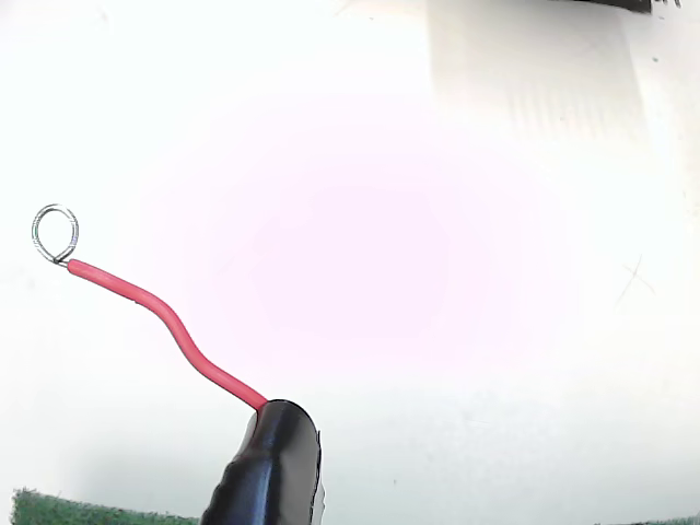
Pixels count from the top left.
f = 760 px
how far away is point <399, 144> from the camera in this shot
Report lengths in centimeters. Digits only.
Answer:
27.5
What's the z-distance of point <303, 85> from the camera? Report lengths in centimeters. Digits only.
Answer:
28.6
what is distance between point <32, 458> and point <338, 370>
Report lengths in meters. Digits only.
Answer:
0.108
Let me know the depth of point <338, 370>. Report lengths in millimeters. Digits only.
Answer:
236
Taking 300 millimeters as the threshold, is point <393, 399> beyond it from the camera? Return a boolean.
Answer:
false
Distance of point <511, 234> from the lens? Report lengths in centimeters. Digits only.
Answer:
25.9
